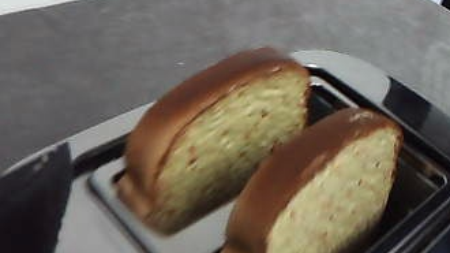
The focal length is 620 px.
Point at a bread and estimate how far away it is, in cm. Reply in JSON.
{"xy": [201, 140], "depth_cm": 25.5}
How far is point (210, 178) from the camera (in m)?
0.274
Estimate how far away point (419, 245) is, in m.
0.265
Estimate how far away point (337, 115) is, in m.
0.255
